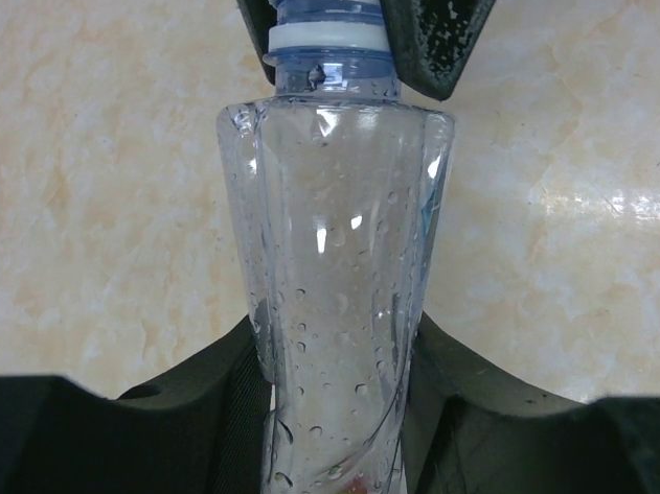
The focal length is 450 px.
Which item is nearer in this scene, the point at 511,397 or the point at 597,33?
the point at 511,397

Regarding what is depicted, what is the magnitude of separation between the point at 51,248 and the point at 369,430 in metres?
0.374

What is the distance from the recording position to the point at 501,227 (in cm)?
24.1

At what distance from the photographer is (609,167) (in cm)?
22.7

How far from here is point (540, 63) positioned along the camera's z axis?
0.833 ft

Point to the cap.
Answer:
[325,39]

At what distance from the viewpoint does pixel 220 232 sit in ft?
1.032

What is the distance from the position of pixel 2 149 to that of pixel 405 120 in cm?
49.9

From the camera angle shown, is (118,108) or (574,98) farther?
(118,108)

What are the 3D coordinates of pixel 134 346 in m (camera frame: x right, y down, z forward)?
(-0.139, 0.071, 0.322)

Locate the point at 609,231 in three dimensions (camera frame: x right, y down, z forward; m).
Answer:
(0.139, -0.008, 0.221)

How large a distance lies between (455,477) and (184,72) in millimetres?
375

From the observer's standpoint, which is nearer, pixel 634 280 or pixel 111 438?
pixel 111 438

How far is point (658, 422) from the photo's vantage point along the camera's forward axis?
3.3 cm

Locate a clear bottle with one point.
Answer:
[336, 227]

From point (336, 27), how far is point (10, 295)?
0.417 metres

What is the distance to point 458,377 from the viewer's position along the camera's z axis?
0.083 metres

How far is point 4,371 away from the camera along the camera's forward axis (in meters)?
0.369

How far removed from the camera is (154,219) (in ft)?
1.124
